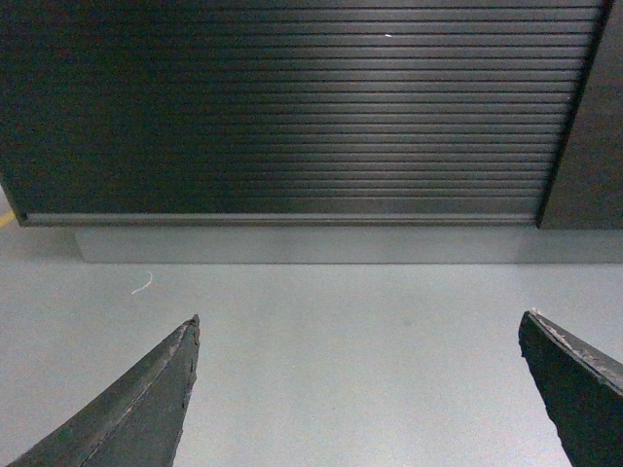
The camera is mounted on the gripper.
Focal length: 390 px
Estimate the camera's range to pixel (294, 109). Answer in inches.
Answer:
34.4 inches
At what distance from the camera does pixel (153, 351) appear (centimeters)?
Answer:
8.7 centimeters
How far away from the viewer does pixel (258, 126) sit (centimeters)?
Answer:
91.6 centimeters
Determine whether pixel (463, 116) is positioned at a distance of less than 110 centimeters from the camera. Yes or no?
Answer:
yes
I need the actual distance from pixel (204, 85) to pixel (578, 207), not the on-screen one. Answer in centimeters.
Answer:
97.5 centimeters
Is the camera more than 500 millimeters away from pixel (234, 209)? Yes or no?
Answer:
yes
